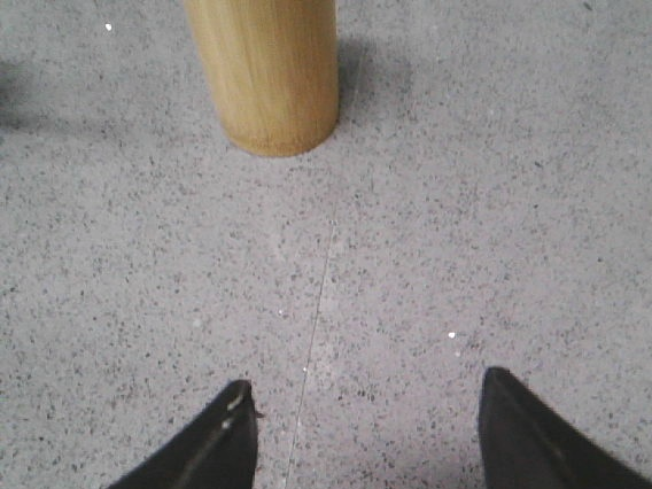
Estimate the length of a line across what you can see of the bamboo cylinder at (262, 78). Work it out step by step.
True size ~ 7.7 cm
Endpoints: (207, 78), (338, 78)
Apparent size = 338 - 207 = 131 px
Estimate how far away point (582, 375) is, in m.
0.28
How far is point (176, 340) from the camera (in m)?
0.29
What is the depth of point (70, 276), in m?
0.31
